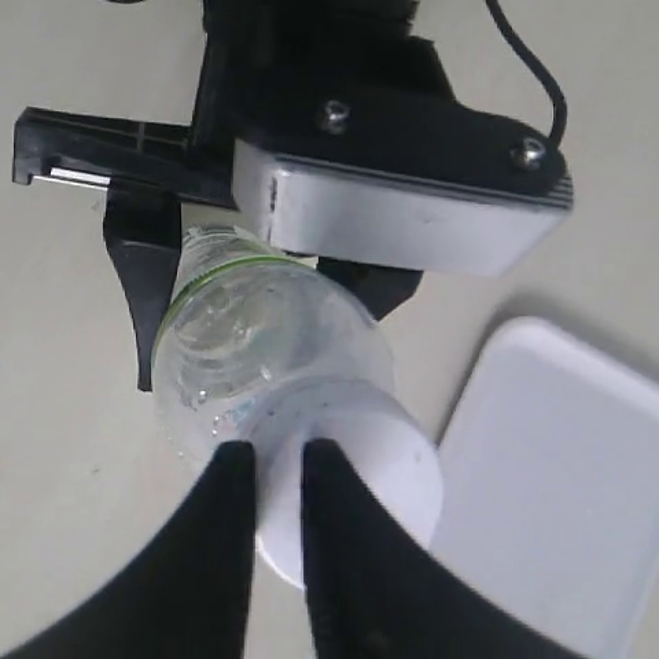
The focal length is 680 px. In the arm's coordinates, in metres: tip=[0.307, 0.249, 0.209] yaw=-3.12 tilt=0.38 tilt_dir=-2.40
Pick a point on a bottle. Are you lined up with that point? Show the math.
Bottle: pixel (269, 357)
Spot straight below the gripper: (281, 493)
Offset right in the image ≈ 0.009 m
Offset up in the image ≈ 0.017 m
Image right, in the arm's axes = (cos(yaw), sin(yaw)) = (cos(-3.12), sin(-3.12)) = (-1.000, -0.022)
Image up, in the arm's axes = (-sin(yaw), cos(yaw)) = (0.022, -1.000)
Move = offset right * image right + offset up * image up = 0.009 * (-1.000, -0.022) + 0.017 * (0.022, -1.000) = (-0.009, -0.017) m
New position = tip + move = (0.307, 0.249) + (-0.009, -0.017) = (0.298, 0.232) m
Length of the move = sqrt((-0.009)^2 + (-0.017)^2) = 0.019 m
Lined up (within 0.02 m)? 0.019 < 0.02, so yes
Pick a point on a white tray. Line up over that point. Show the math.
White tray: pixel (571, 456)
Spot straight below the gripper: (281, 493)
Offset right in the image ≈ 0.275 m
Offset up in the image ≈ -0.094 m, after correcting for the viewing angle (in raw pixels, the point is above the landing spot)
Image right, in the arm's axes = (cos(yaw), sin(yaw)) = (cos(-3.12), sin(-3.12)) = (-1.000, -0.022)
Image up, in the arm's axes = (-sin(yaw), cos(yaw)) = (0.022, -1.000)
Move = offset right * image right + offset up * image up = 0.275 * (-1.000, -0.022) + (-0.094) * (0.022, -1.000) = (-0.277, 0.088) m
New position = tip + move = (0.307, 0.249) + (-0.277, 0.088) = (0.030, 0.337) m
Length of the move = sqrt((-0.277)^2 + 0.088^2) = 0.291 m
Lined up to begin with (within 0.02 m)? 0.291 >= 0.02, so no
